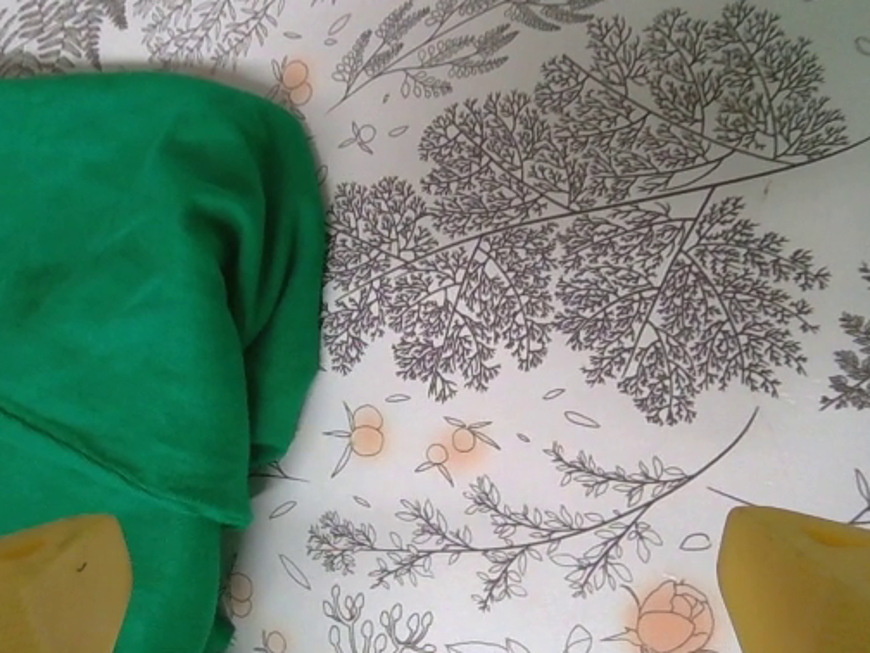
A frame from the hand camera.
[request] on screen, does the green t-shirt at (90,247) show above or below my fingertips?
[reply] above
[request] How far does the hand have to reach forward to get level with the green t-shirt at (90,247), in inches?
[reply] 5.4 in
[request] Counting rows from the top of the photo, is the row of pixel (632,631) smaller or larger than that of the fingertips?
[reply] larger
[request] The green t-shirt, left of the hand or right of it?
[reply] left
